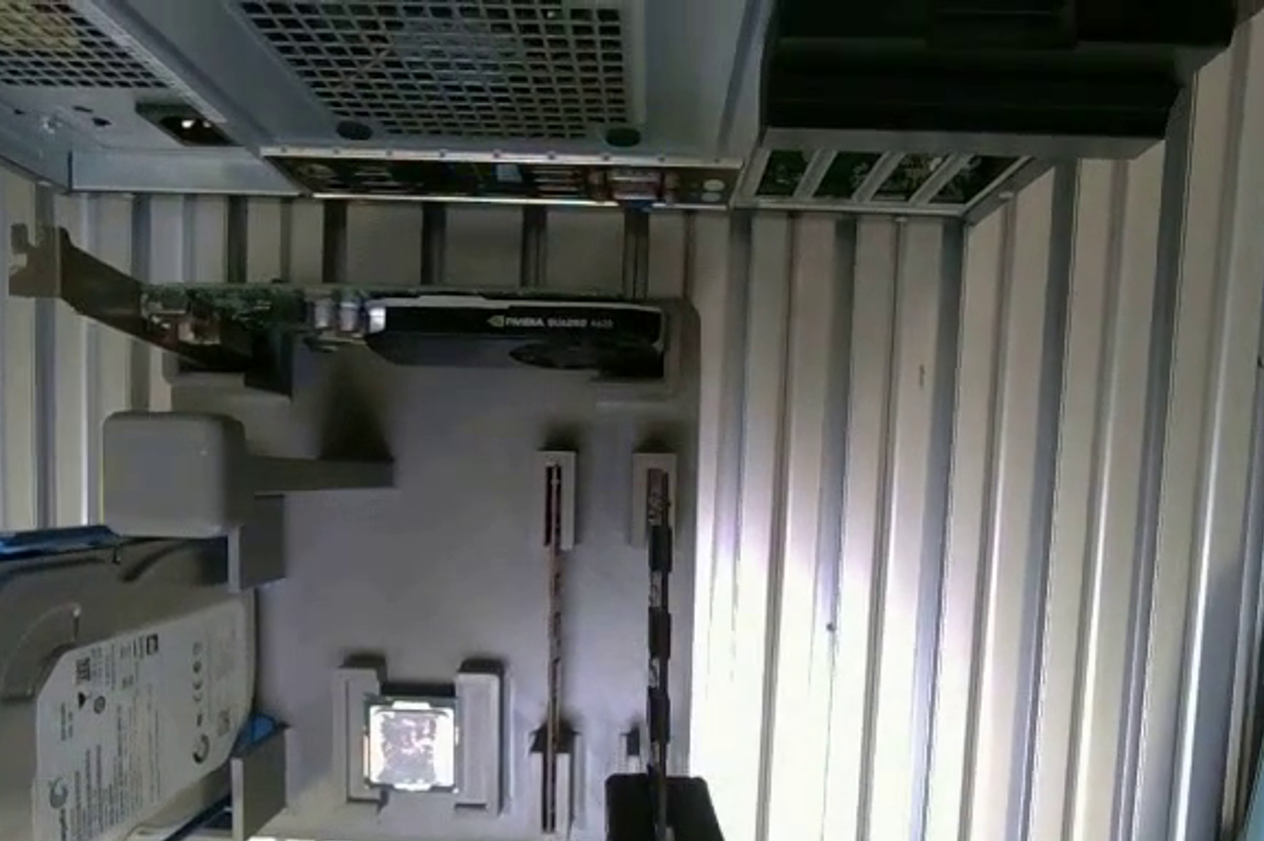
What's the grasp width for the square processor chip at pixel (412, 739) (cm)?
3.4cm.
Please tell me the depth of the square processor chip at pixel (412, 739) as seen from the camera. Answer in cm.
32.9cm.
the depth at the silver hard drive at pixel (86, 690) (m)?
0.241m.
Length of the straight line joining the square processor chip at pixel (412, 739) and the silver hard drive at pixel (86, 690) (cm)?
11.9cm.
